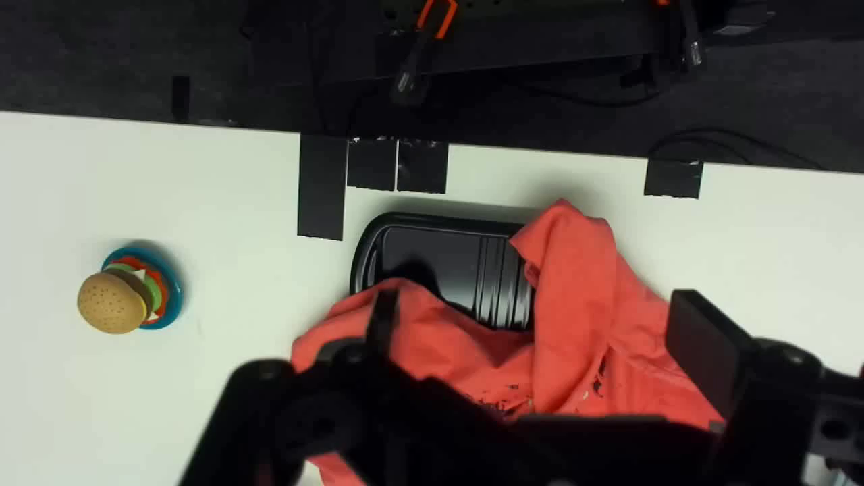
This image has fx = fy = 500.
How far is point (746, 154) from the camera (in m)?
1.156
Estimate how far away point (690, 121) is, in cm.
115.5
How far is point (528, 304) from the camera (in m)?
0.513
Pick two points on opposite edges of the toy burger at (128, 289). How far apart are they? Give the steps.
Real size ≈ 9.2 cm
Opposite edges: (124, 248), (133, 330)
Apparent size = sqrt((133 - 124)^2 + (330 - 248)^2) = 82 px
